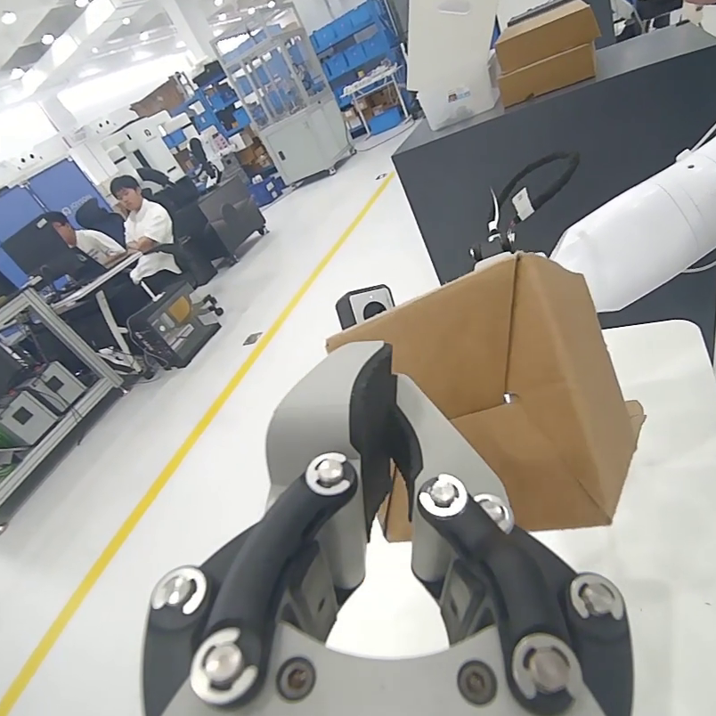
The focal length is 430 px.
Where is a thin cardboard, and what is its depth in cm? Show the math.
Position in the image: (504, 346)
Edges: (432, 292), (627, 470)
Apparent size = sqrt((627 - 432)**2 + (470 - 292)**2) = 264 px
Physical size ~ 8.3 cm
Distance = focal length * physical size / apparent size = 430 * 8.3 / 264 = 13.5 cm
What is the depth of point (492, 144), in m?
1.015
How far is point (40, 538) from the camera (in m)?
2.136
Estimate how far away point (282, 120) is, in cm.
535.0
